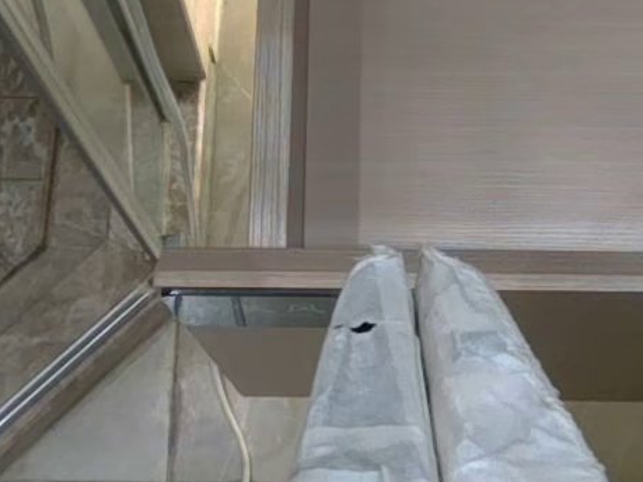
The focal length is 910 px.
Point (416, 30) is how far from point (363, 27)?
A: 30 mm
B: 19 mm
A
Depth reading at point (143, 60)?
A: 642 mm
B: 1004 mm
A
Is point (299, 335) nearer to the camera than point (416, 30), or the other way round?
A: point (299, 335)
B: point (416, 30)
A
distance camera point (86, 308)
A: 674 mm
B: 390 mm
A
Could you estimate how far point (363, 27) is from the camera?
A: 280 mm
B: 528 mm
B
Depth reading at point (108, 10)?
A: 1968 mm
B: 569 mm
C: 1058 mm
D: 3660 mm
B
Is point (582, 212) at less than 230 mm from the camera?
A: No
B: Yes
A
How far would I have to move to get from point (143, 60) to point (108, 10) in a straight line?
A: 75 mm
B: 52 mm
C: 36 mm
A
